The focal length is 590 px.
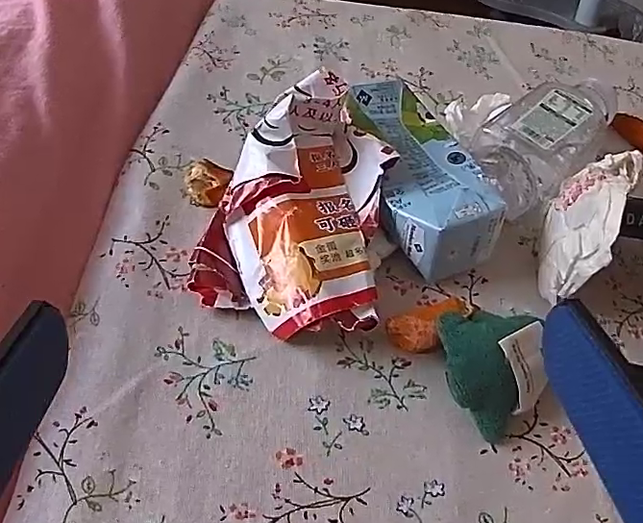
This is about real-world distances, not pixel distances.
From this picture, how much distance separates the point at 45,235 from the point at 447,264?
0.685 ft

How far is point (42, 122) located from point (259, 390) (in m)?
0.20

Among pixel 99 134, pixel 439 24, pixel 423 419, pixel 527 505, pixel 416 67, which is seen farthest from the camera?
pixel 439 24

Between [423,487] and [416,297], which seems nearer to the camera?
[423,487]

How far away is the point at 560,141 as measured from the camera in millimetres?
319

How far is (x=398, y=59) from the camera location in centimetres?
45.5

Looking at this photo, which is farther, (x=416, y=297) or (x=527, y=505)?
(x=416, y=297)

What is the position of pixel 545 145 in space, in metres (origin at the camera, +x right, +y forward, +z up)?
(0.127, 0.314, 0.061)

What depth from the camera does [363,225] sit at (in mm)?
301

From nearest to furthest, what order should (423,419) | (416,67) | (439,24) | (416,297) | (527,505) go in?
(527,505) → (423,419) → (416,297) → (416,67) → (439,24)

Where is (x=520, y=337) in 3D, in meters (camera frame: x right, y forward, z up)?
(0.092, 0.264, -0.038)

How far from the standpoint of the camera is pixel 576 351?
107 millimetres

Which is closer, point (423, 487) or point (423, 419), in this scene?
point (423, 487)

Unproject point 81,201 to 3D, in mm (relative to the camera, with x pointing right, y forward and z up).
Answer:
(-135, 313, 30)

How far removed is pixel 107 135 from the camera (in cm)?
34.8

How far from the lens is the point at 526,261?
1.102 feet

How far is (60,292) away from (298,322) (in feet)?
0.40

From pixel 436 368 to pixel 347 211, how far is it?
0.299 ft

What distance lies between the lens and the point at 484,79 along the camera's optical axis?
45.2cm

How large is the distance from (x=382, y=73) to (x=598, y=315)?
0.25 meters

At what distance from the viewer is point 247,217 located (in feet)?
0.97

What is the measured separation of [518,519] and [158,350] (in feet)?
0.59

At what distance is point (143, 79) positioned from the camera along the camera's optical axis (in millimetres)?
389
